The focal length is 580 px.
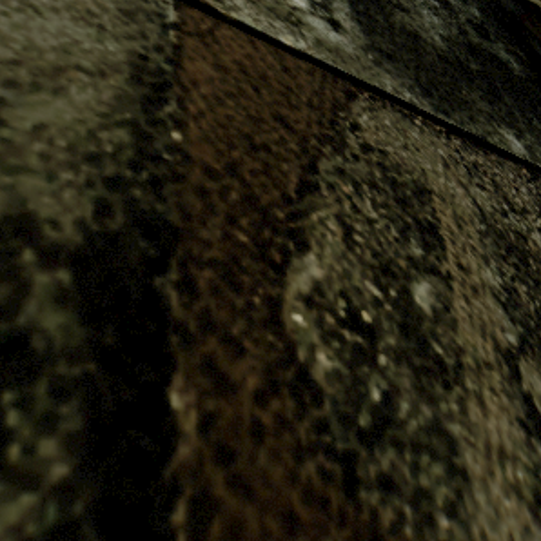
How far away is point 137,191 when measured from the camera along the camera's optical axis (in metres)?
1.78

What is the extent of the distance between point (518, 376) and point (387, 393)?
76cm

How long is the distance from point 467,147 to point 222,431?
2533 millimetres

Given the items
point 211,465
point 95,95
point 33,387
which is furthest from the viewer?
point 95,95

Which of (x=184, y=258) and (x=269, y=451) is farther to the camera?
(x=184, y=258)

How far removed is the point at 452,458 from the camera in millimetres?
1942

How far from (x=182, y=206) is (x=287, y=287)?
1.41 feet

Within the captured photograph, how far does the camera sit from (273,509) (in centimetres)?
152

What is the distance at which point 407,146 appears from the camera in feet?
9.71

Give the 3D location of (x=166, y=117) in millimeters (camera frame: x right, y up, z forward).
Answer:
(-370, 551, 2029)

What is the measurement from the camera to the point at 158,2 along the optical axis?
2391mm

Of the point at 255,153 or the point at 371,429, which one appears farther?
the point at 255,153

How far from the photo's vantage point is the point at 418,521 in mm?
1740

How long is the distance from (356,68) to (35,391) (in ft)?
8.16

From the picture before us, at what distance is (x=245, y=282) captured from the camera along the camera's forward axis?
6.03 feet

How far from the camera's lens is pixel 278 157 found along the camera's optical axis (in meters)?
2.27

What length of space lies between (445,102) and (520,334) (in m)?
1.73

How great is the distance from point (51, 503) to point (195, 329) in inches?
20.7

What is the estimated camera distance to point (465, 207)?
294 centimetres

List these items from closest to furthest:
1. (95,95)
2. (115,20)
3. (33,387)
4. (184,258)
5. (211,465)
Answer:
(33,387) < (211,465) < (184,258) < (95,95) < (115,20)

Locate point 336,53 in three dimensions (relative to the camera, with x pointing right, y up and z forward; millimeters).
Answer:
(377, 1229, 3110)

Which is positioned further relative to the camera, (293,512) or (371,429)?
(371,429)

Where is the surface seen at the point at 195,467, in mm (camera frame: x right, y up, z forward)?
(-167, -433, 1462)
